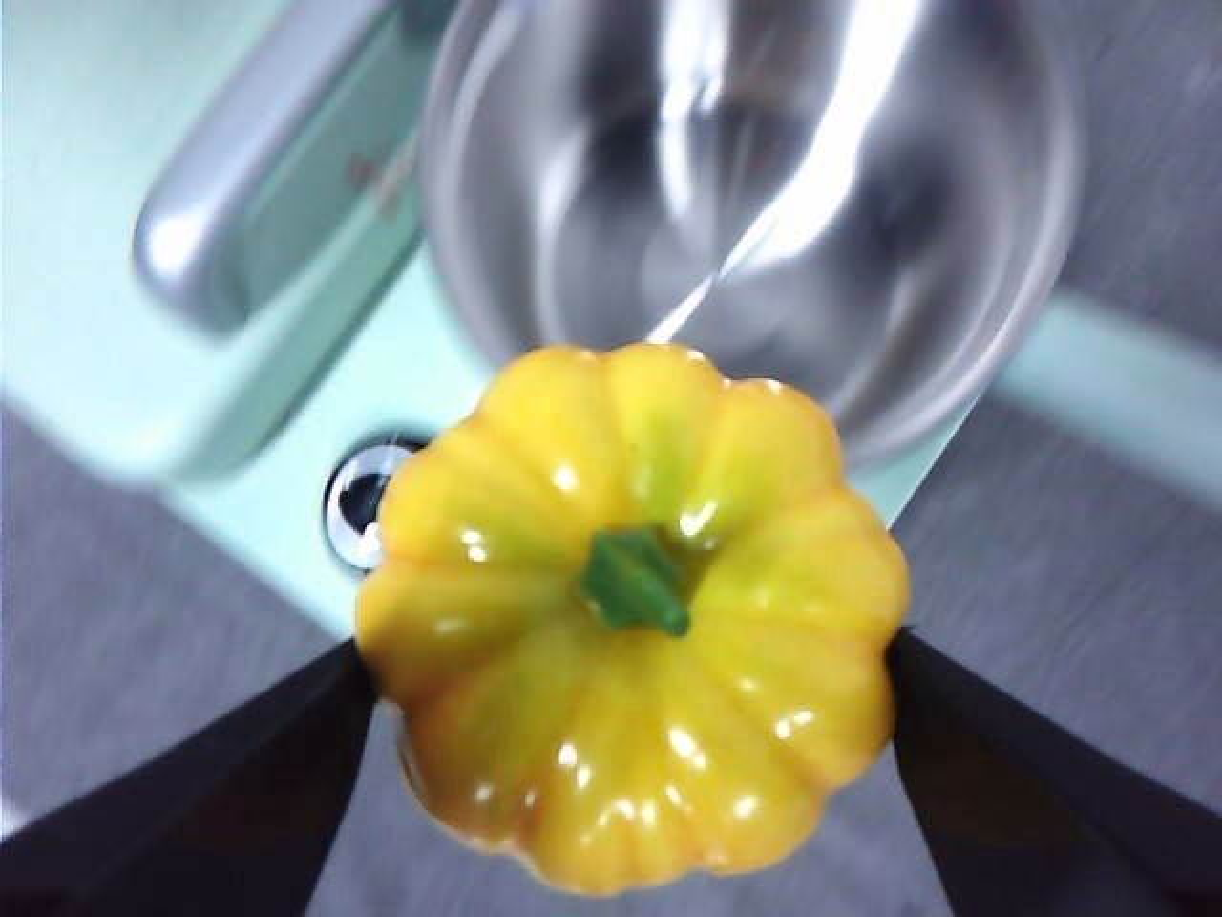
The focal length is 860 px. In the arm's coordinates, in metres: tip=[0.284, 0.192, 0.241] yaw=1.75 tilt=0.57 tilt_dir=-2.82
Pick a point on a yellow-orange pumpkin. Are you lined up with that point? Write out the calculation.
Yellow-orange pumpkin: at (631, 612)
Spot straight below the gripper: (633, 662)
Offset right in the picture ≈ 0.001 m
Offset up in the picture ≈ 0.007 m
Picture right, in the arm's axes = (cos(yaw), sin(yaw)) = (cos(1.75), sin(1.75)) = (-0.178, 0.984)
Picture up, in the arm's axes = (-sin(yaw), cos(yaw)) = (-0.984, -0.178)
Move = offset right * picture right + offset up * picture up = 0.001 * (-0.178, 0.984) + 0.007 * (-0.984, -0.178) = (-0.007, 0.000) m
Target = tip + move = (0.284, 0.192) + (-0.007, 0.000) = (0.277, 0.192) m
Distance to move = sqrt((-0.007)^2 + 0.000^2) = 0.007 m
Lined up (within 0.02 m)? 0.007 < 0.02, so yes
